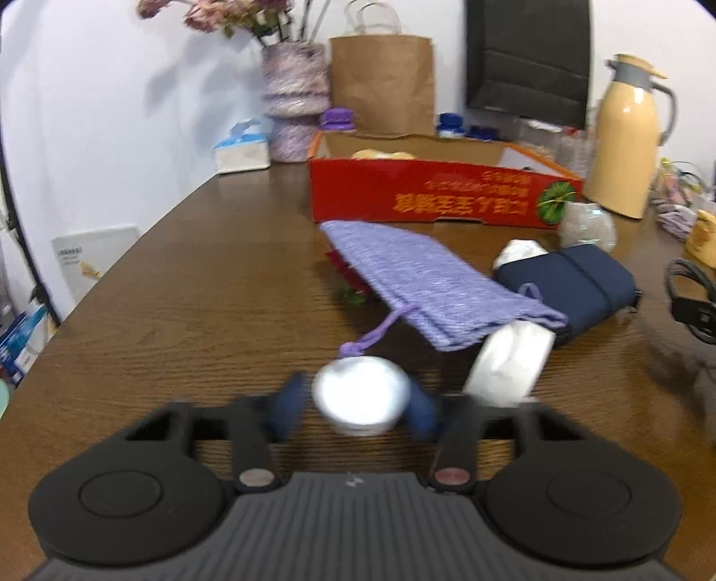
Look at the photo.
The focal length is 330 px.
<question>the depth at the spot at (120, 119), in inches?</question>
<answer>Looks like 23.4 inches.</answer>
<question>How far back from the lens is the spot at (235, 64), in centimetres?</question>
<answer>55.9 centimetres or so.</answer>
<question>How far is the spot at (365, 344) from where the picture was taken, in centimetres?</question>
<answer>Around 13.6 centimetres.</answer>
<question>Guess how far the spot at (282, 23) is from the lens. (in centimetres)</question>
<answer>42.6 centimetres from the camera.</answer>
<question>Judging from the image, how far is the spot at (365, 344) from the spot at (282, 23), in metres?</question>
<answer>That's roughly 0.594 metres.</answer>
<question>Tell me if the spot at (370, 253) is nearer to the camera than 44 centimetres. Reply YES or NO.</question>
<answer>YES</answer>
